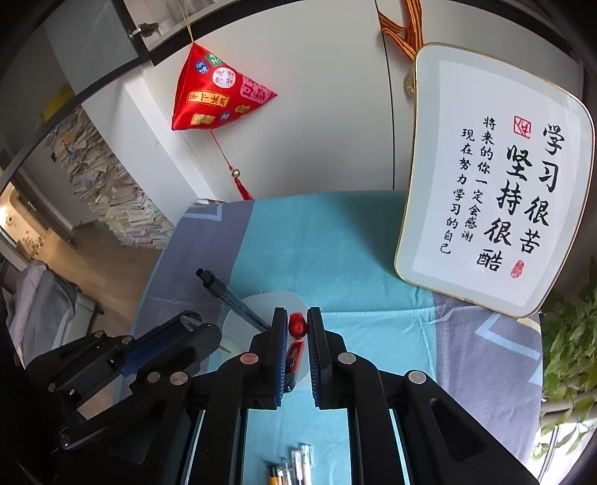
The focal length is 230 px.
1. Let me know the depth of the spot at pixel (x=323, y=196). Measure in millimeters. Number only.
345
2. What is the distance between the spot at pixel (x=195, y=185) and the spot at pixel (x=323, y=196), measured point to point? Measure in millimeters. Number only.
450
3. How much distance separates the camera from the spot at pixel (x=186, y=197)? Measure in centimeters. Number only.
64.1
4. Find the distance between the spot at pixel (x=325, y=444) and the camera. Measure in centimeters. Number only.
16.5
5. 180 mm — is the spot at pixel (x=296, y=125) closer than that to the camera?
No
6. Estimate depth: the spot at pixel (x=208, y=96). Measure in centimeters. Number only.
30.0
